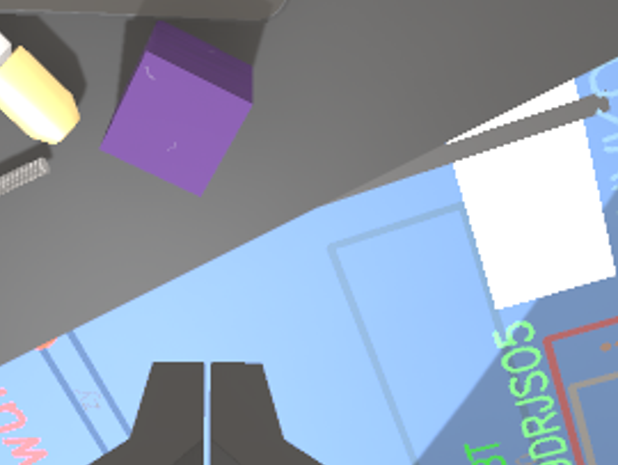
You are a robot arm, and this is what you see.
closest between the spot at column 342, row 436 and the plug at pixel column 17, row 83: the plug at pixel column 17, row 83
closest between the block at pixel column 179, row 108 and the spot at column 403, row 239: the block at pixel column 179, row 108
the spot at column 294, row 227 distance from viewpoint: 30.7 centimeters
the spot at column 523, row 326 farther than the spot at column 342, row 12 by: 6.4 centimeters
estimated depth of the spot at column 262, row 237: 30.8 centimeters
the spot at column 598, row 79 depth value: 28.6 centimeters
